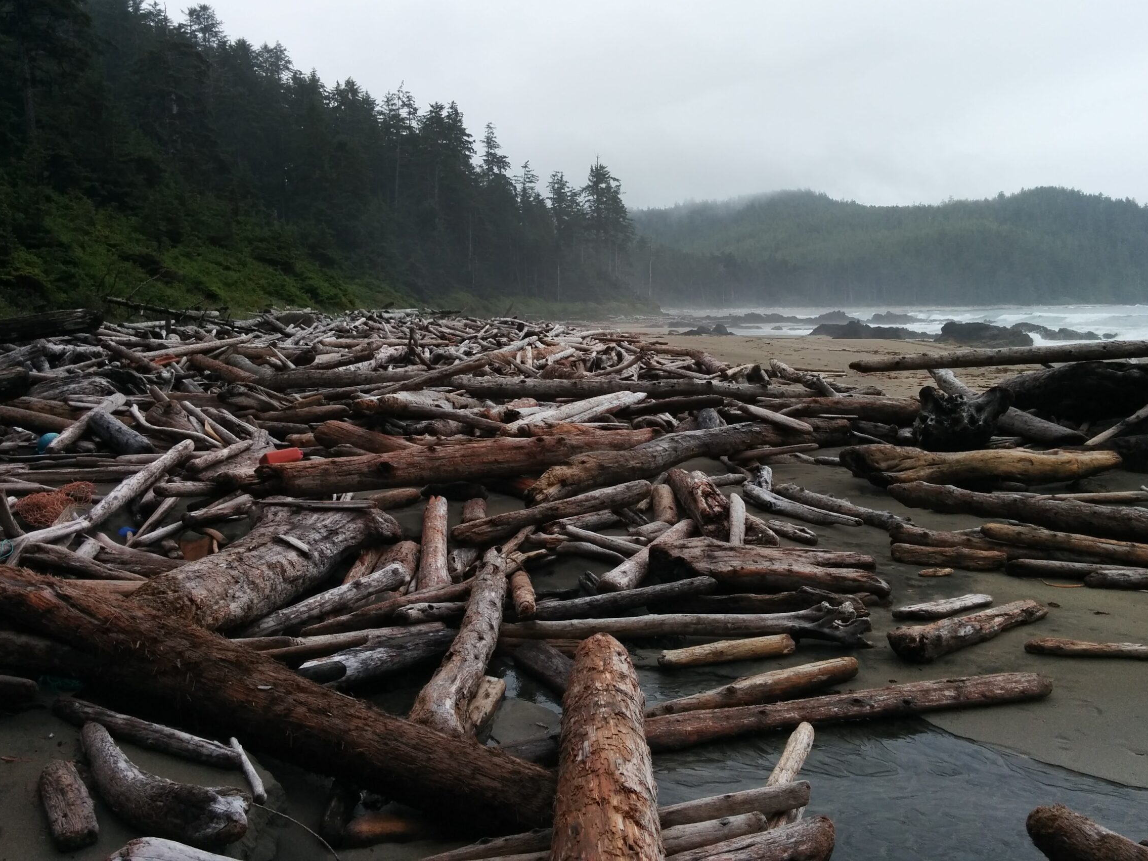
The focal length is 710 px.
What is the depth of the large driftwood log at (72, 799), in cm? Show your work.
Edges: (55, 759), (81, 848)
Actual span ≈ 30.5 cm
Apparent span = √((81 − 55)² + (848 − 759)²) = 93 px
Distance from the camera = focal length × actual span ÷ apparent span = 710 × 30.5 ÷ 93 = 232.8 cm
